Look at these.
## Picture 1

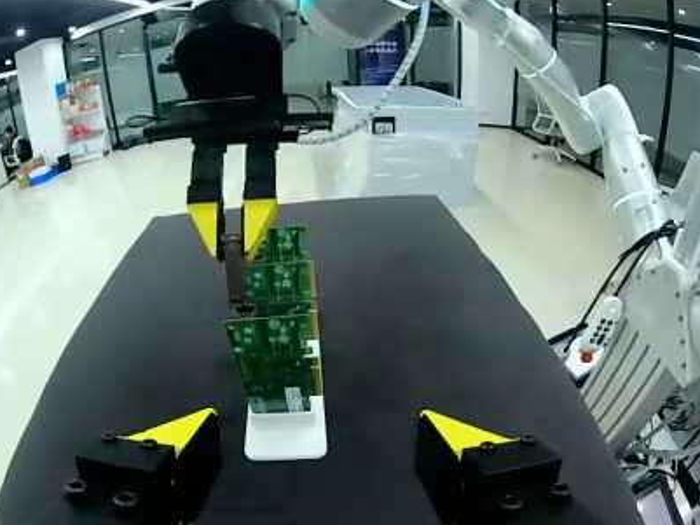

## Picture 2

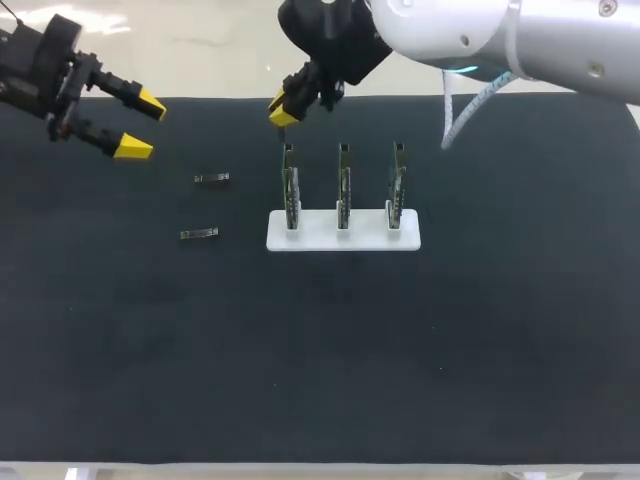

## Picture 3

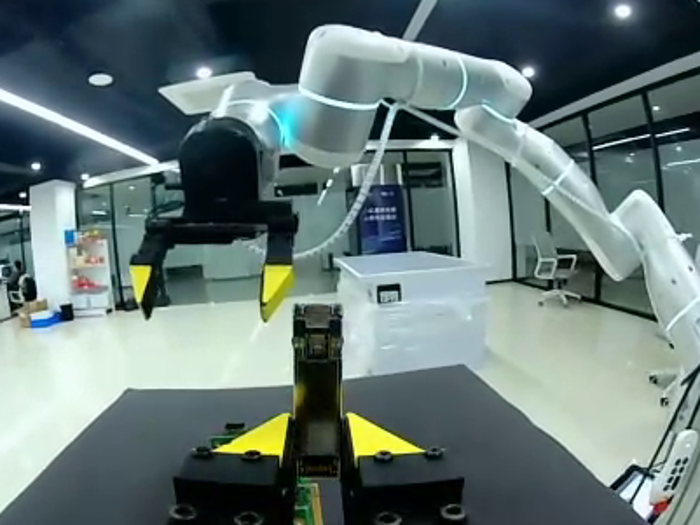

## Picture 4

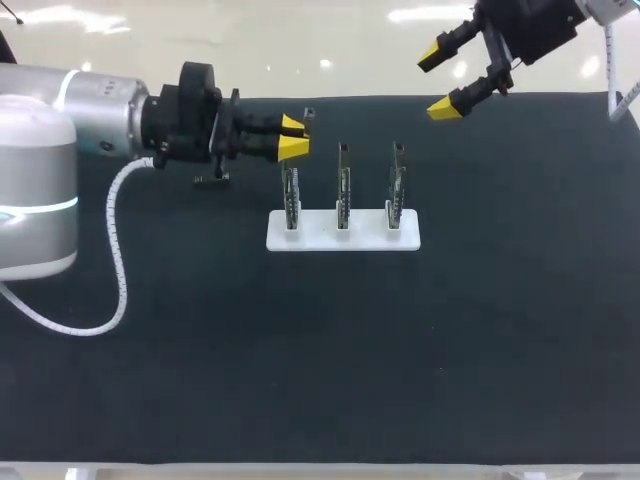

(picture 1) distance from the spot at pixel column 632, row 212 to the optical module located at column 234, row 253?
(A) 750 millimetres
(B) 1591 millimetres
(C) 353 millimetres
(A)

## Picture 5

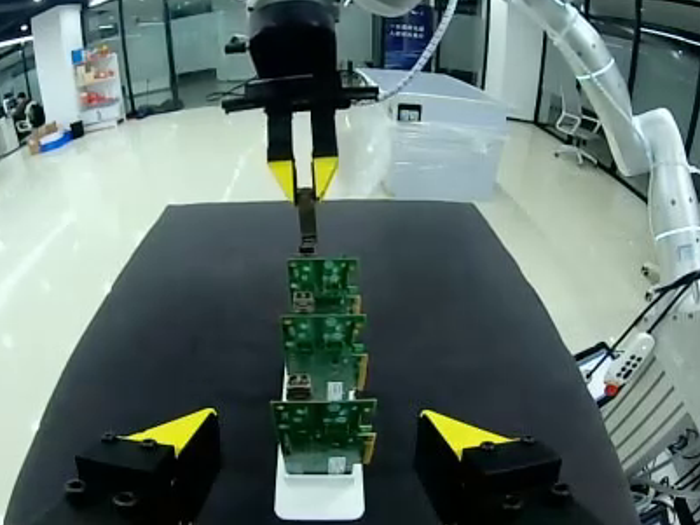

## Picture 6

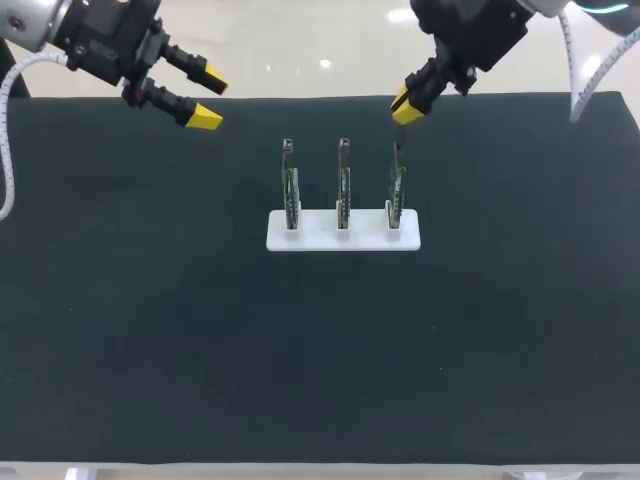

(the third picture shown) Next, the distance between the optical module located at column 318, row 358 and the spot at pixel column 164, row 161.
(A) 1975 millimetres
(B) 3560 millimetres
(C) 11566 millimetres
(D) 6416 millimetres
(D)

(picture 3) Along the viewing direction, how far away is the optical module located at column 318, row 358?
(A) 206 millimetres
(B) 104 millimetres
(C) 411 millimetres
(B)

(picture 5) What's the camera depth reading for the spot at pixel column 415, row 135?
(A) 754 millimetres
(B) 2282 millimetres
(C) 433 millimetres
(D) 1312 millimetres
(B)

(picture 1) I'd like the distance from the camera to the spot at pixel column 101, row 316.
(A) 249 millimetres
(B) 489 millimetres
(B)

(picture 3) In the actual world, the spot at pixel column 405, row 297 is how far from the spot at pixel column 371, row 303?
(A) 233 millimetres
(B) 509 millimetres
(A)

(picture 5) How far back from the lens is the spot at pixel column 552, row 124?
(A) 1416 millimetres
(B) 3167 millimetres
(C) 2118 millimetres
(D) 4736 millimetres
(D)

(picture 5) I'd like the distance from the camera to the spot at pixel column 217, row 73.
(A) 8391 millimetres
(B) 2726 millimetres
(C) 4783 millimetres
(C)

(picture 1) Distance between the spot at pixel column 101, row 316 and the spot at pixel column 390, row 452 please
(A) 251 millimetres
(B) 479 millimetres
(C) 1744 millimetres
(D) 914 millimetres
(B)

